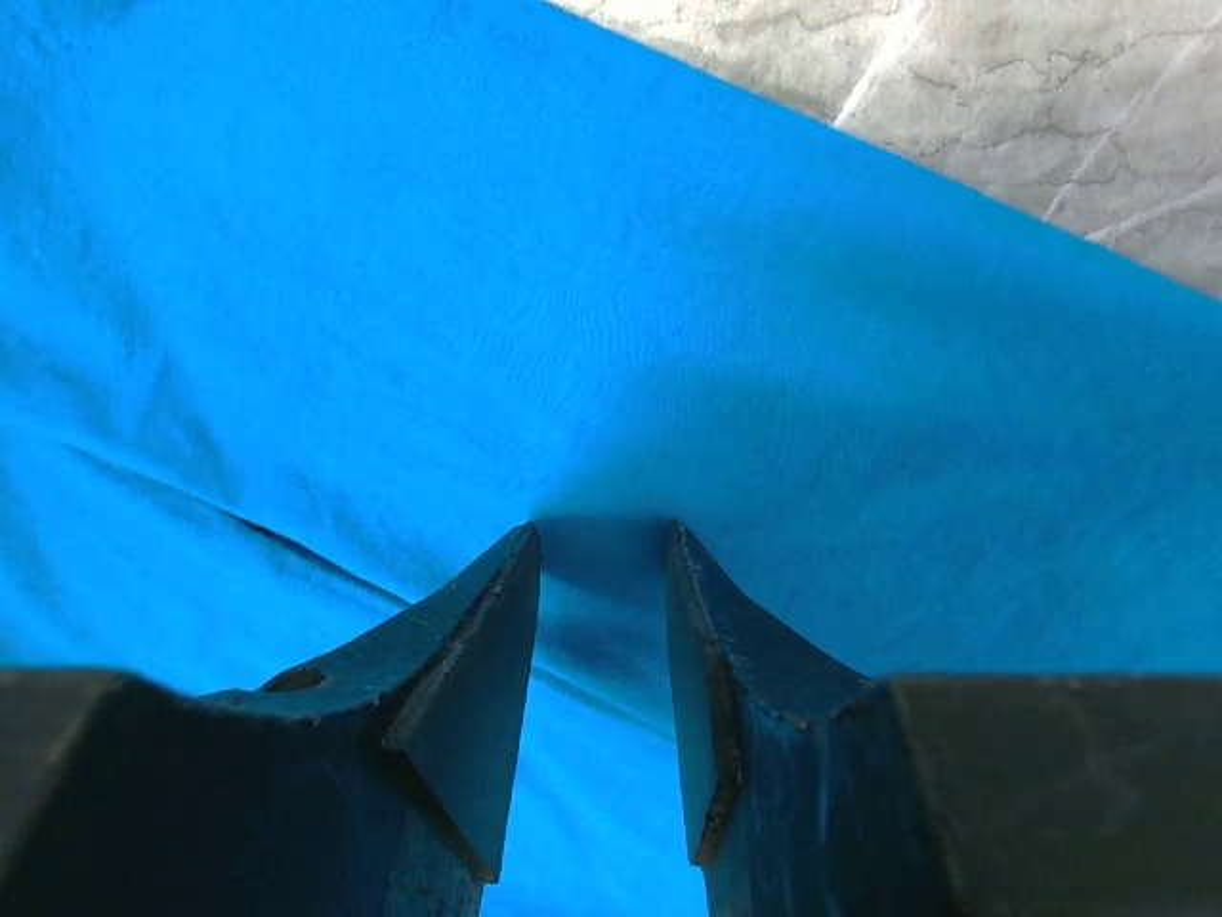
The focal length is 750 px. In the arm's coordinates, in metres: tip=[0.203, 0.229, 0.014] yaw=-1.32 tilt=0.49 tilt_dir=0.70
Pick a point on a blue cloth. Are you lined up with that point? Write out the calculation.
Blue cloth: at (384, 281)
Spot straight below the gripper: (600, 545)
Gap right in the image ≈ -0.041 m
Gap up in the image ≈ 0.051 m
Image right, in the arm's axes = (cos(yaw), sin(yaw)) = (cos(-1.32), sin(-1.32)) = (0.248, -0.969)
Image up, in the arm's axes = (-sin(yaw), cos(yaw)) = (0.969, 0.248)
Move = gap right * image right + gap up * image up = -0.041 * (0.248, -0.969) + 0.051 * (0.969, 0.248) = (0.039, 0.052) m
New position = tip + move = (0.203, 0.229) + (0.039, 0.052) = (0.242, 0.281) m
Distance to move = sqrt(0.039^2 + 0.052^2) = 0.065 m
Lined up (within 0.02 m)? 0.065 >= 0.02, so no
